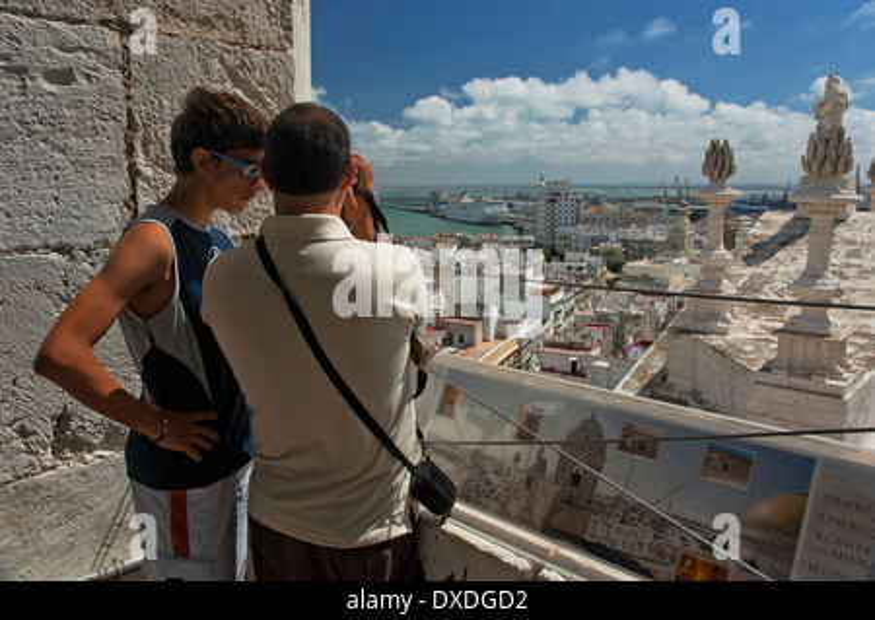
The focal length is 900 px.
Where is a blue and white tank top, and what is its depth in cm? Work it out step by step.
Location: (185, 366)
Opposite edges: (174, 208), (191, 486)
Size in the image = sqrt((191 - 174)^2 + (486 - 208)^2) = 279 px
Real size ≈ 63.8 cm
Distance = focal length * real size / size in the image = 900 * 63.8 / 279 = 205.8 cm
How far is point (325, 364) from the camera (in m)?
1.853
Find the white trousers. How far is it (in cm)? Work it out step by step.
Location: (197, 529)
Opposite edges: (146, 551), (245, 510)
Size in the image = sqrt((245 - 146)^2 + (551 - 510)^2) = 107 px
Real size ≈ 25.2 cm
Distance = focal length * real size / size in the image = 900 * 25.2 / 107 = 212.0 cm
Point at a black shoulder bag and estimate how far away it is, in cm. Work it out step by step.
Location: (420, 473)
Opposite edges: (255, 241), (448, 516)
Size in the image = sqrt((448 - 255)^2 + (516 - 241)^2) = 336 px
Real size ≈ 74.8 cm
Distance = focal length * real size / size in the image = 900 * 74.8 / 336 = 200.4 cm
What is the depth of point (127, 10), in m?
2.630
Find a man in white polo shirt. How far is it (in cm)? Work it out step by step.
Location: (292, 395)
Opposite edges: (300, 103), (339, 578)
Size in the image = sqrt((339 - 300)^2 + (578 - 103)^2) = 477 px
Real size ≈ 99.3 cm
Distance = focal length * real size / size in the image = 900 * 99.3 / 477 = 187.4 cm
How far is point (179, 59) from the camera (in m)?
2.768
